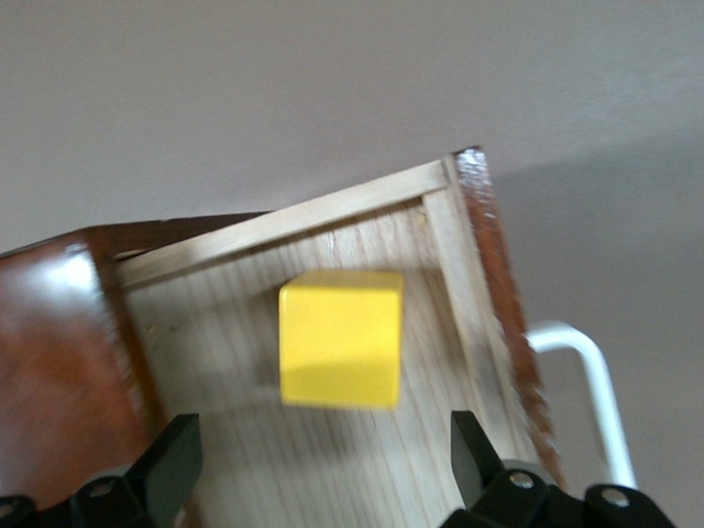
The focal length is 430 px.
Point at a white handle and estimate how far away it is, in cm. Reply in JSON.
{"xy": [594, 385], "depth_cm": 18.0}
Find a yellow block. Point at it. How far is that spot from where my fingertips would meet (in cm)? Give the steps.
Where the fingertips would meet: pixel (326, 420), depth ≈ 16.4 cm
Yellow block: pixel (339, 339), depth ≈ 15.1 cm
Forward = object depth − fingertip depth = 15.1 − 16.4 = -1.3 cm
Right of the fingertips ≈ 0.5 cm
Down from the fingertips ≈ -3.4 cm
Straight-line distance = √(forward² + right² + down²) = √((-1.3)² + 0.5² + (-3.4)²) = 3.7 cm
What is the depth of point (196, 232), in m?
0.192
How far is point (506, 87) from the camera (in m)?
0.300
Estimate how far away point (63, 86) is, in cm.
35.8
